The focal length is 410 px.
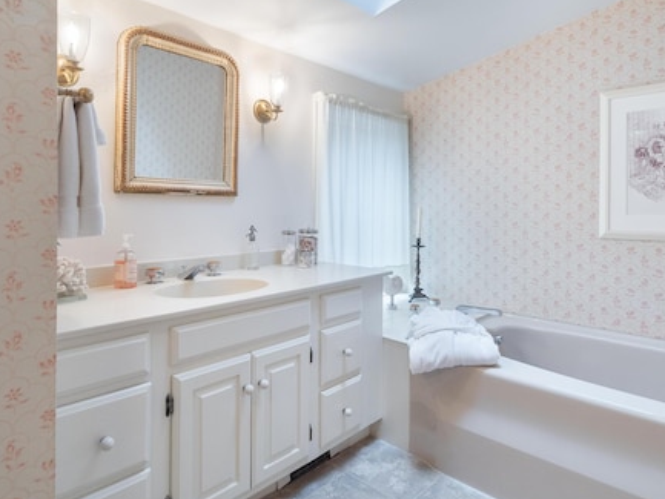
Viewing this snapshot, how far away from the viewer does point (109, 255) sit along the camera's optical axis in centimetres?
169

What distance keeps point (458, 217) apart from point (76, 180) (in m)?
2.24

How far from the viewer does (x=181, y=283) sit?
1777 millimetres

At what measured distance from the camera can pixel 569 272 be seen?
2.32 meters

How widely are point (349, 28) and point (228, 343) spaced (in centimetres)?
169

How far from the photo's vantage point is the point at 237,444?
1513 mm

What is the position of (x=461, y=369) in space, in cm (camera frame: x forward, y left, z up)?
(181, -58, -53)

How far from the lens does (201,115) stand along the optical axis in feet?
6.38

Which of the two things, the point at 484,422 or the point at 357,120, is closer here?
the point at 484,422

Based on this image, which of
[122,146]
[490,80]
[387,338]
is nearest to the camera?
[122,146]

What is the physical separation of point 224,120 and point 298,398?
134 cm

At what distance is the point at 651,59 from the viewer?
1.98 metres

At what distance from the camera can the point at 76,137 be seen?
122 centimetres

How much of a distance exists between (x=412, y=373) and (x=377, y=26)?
1.81 m

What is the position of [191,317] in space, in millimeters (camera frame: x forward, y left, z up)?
(1359, 449, -215)

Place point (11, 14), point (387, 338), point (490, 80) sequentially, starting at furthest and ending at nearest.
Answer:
1. point (490, 80)
2. point (387, 338)
3. point (11, 14)

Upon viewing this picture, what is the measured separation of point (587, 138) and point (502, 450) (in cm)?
171

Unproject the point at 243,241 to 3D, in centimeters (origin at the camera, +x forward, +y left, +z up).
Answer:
(215, 45, 4)

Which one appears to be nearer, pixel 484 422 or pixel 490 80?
pixel 484 422

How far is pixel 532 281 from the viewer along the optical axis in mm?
2464

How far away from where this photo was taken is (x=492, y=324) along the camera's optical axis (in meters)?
2.42

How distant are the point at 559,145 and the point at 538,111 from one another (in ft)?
0.82
